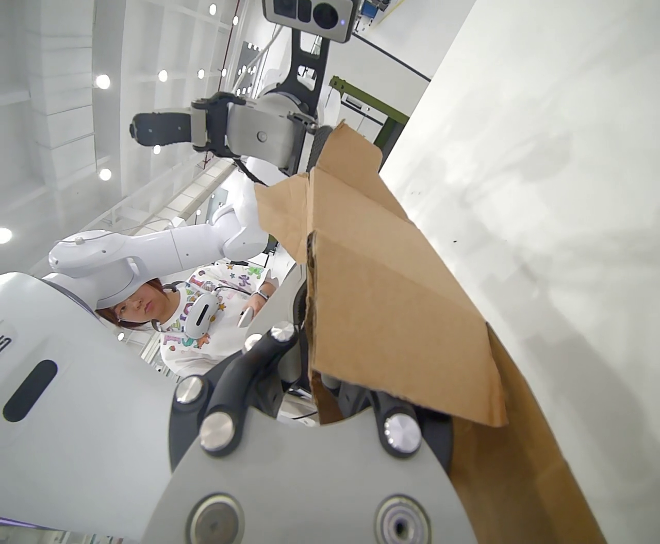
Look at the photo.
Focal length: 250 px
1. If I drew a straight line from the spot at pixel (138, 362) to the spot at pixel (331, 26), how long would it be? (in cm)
47.6 cm.
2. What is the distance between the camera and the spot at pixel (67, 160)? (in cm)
343.3 cm.
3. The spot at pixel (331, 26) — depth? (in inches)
6.5 in.
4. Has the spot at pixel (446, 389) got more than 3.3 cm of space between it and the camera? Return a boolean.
True
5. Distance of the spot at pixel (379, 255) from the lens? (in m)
0.091 m.
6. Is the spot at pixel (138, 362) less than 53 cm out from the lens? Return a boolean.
True
